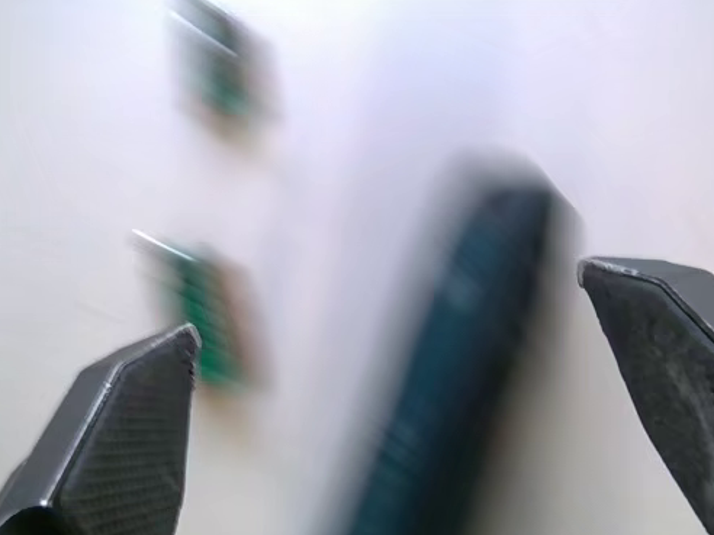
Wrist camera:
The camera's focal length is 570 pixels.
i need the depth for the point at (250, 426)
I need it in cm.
16.2 cm.
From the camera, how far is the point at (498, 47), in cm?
17.2 cm.
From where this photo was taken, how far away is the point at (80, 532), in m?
0.062 m.
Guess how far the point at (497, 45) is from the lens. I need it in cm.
17.3 cm.
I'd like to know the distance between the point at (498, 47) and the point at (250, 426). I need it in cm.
13.5 cm.
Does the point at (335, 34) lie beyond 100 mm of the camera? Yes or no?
Yes.
